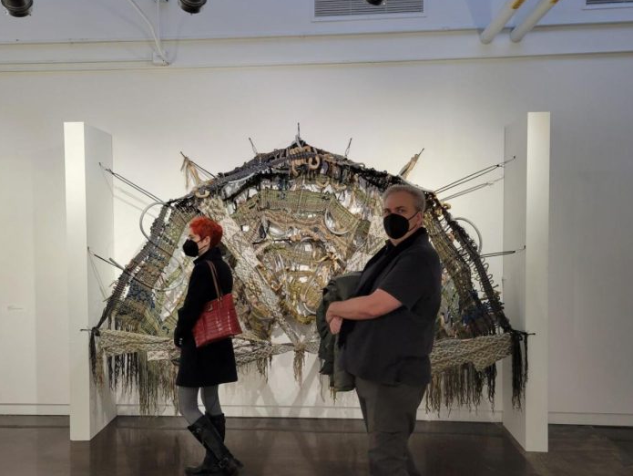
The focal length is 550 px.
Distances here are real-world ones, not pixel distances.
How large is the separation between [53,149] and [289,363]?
2152 millimetres

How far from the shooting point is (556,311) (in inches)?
143

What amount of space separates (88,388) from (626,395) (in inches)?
132

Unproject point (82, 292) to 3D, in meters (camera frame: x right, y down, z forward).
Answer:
(-1.41, 0.33, 3.24)

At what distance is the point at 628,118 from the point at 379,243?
1788mm

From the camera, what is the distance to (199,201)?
3.48 m

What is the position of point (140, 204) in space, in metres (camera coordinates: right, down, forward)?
(-1.18, -0.22, 3.65)

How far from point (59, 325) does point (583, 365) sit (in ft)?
11.4

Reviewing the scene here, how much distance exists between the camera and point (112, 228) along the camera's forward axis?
364 cm

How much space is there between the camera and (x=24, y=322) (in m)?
3.66

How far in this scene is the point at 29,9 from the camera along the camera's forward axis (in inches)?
121

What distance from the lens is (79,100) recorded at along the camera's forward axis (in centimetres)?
370

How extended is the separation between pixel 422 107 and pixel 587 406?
7.24ft

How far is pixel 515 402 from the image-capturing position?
10.8ft

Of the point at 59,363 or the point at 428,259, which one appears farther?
the point at 59,363

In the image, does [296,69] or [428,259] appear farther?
[296,69]

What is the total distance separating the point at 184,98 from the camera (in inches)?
145

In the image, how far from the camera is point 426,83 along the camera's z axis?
3677 mm

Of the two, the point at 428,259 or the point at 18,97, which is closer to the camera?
the point at 428,259

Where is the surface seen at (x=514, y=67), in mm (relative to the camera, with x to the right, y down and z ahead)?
(1270, -1098, 3665)

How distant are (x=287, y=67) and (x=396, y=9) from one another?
80 centimetres
